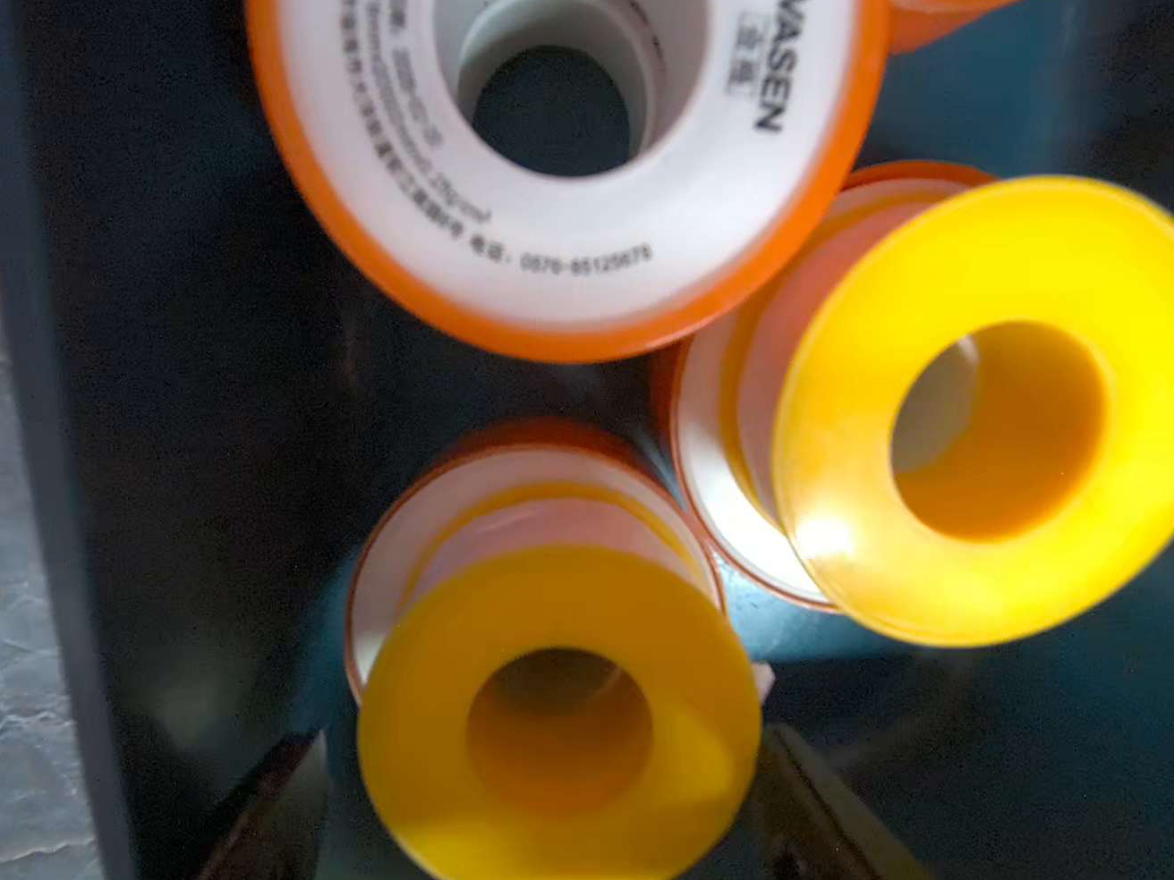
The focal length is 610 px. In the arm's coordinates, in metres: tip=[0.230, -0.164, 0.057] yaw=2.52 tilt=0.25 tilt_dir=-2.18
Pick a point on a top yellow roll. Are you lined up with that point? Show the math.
Top yellow roll: pixel (558, 851)
Going straight down, the gripper lands at: (537, 760)
Error right in the picture ≈ 0.003 m
Error up in the picture ≈ -0.010 m
Picture right, in the arm's axes = (cos(yaw), sin(yaw)) = (cos(2.52), sin(2.52)) = (-0.813, 0.582)
Picture up, in the arm's axes = (-sin(yaw), cos(yaw)) = (-0.582, -0.813)
Move = error right · picture right + error up · picture up = 0.003 · (-0.813, 0.582) + (-0.010) · (-0.582, -0.813) = (0.003, 0.010) m
Target = tip + move = (0.230, -0.164) + (0.003, 0.010) = (0.233, -0.154) m
Length of the move = √(0.003² + 0.010²) = 0.010 m
Lined up (within 0.02 m)? 0.010 < 0.02, so yes
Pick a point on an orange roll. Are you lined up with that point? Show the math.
Orange roll: pixel (566, 275)
Going straight down, the gripper lands at: (537, 760)
Error right in the picture ≈ 0.004 m
Error up in the picture ≈ 0.070 m
Picture right, in the arm's axes = (cos(yaw), sin(yaw)) = (cos(2.52), sin(2.52)) = (-0.813, 0.582)
Picture up, in the arm's axes = (-sin(yaw), cos(yaw)) = (-0.582, -0.813)
Move = error right · picture right + error up · picture up = 0.004 · (-0.813, 0.582) + 0.070 · (-0.582, -0.813) = (-0.044, -0.055) m
Target = tip + move = (0.230, -0.164) + (-0.044, -0.055) = (0.186, -0.219) m
Length of the move = √((-0.044)² + (-0.055)²) = 0.070 m
Lined up (within 0.02 m)? 0.070 ≥ 0.02, so no
